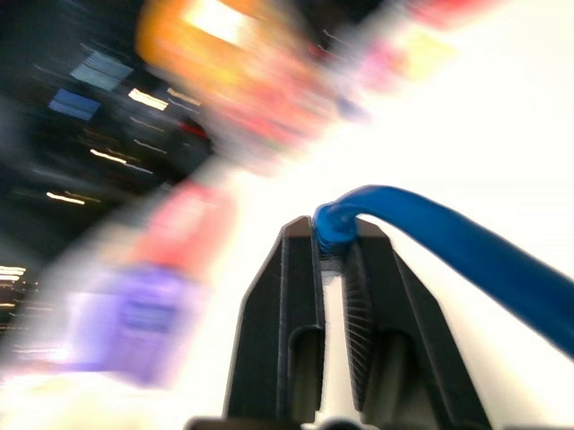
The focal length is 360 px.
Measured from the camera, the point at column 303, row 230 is 8.3cm away.
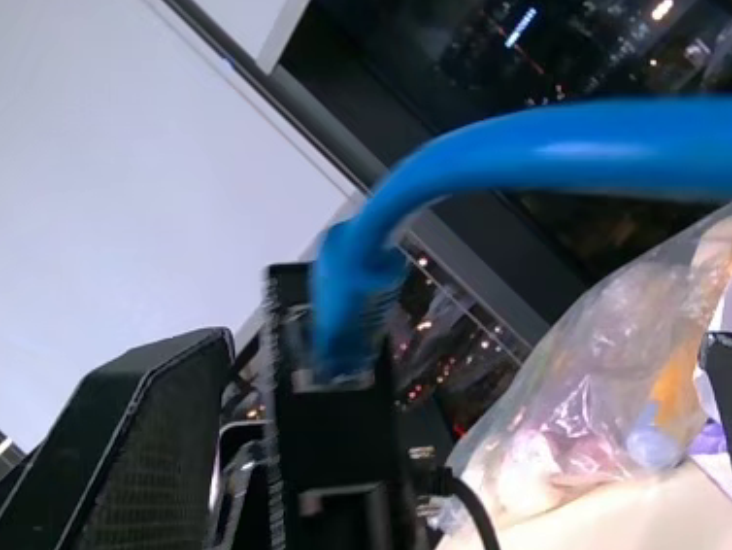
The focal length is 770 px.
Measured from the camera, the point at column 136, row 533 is 7.0cm away.
